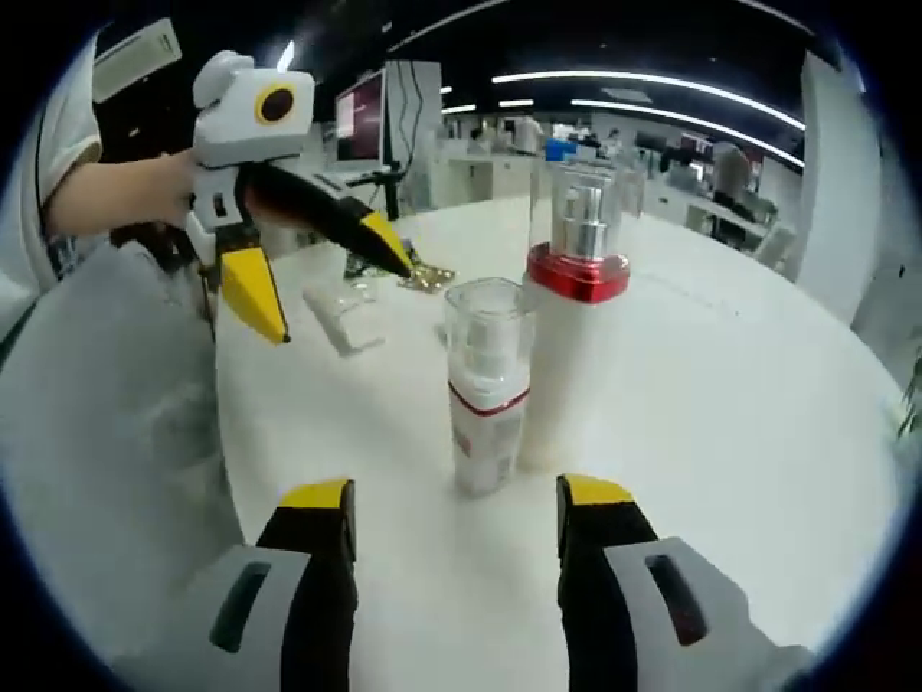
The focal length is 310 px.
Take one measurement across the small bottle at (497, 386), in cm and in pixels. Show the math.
True span ≈ 3.2 cm
Endpoints: (448, 388), (529, 385)
Span in pixels = sqrt((529 - 448)^2 + (388 - 385)^2) = 81 px
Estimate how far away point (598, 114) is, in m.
3.647
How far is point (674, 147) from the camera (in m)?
3.088
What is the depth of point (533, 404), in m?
0.150
